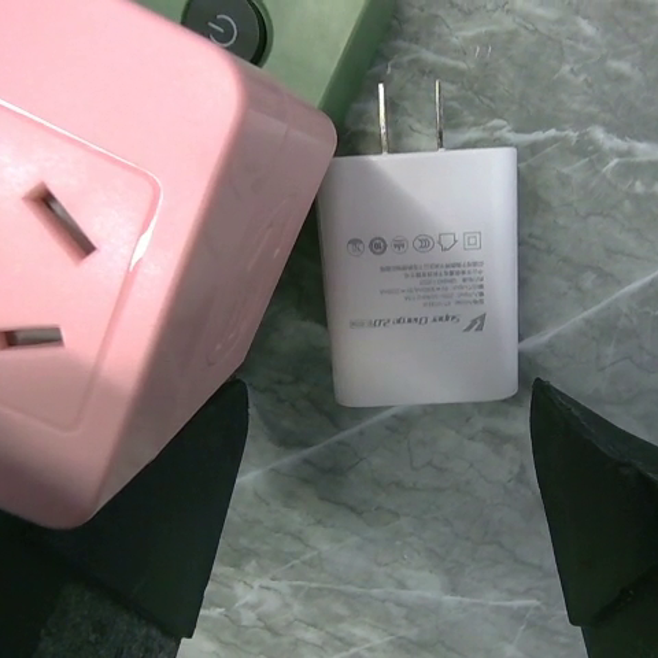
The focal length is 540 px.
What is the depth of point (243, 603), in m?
0.18
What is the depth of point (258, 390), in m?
0.16
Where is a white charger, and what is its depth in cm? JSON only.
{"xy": [422, 283], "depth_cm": 12.1}
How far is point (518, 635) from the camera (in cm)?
18.2
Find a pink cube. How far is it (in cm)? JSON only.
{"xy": [106, 262], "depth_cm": 5.5}
